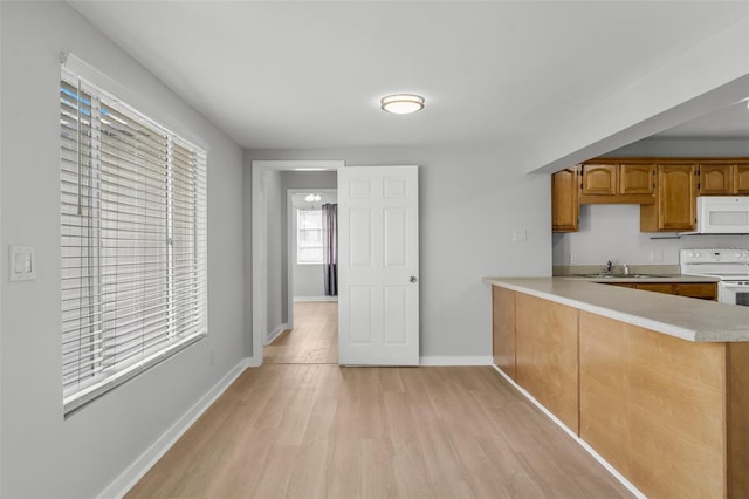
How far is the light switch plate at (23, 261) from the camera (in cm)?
150.8
